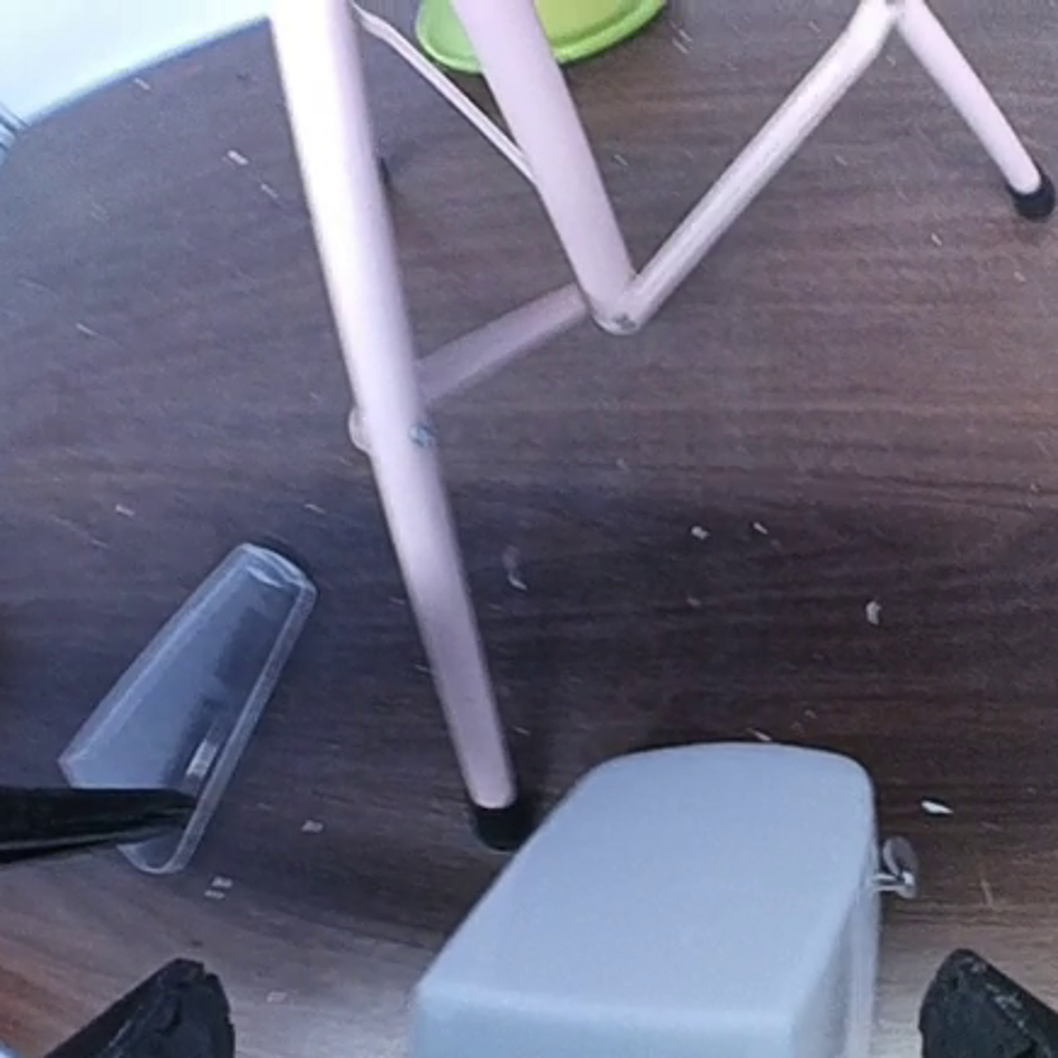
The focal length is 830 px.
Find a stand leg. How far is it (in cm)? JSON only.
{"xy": [316, 35], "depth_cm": 11.3}
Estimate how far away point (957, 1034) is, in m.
0.080
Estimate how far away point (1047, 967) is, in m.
0.211
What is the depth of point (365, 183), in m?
0.133
